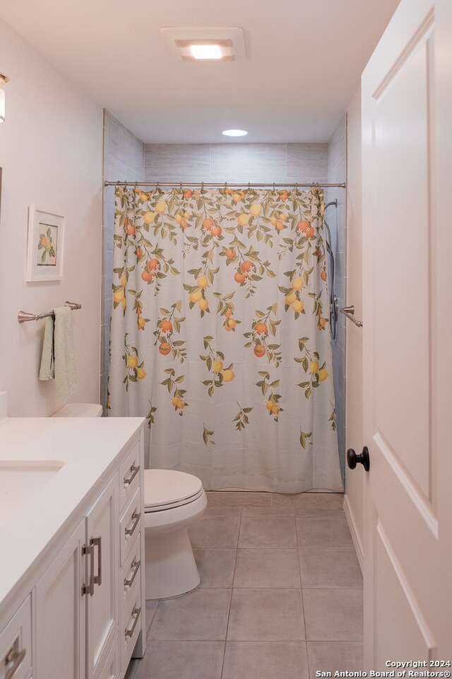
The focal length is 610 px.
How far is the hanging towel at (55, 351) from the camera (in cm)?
273.0
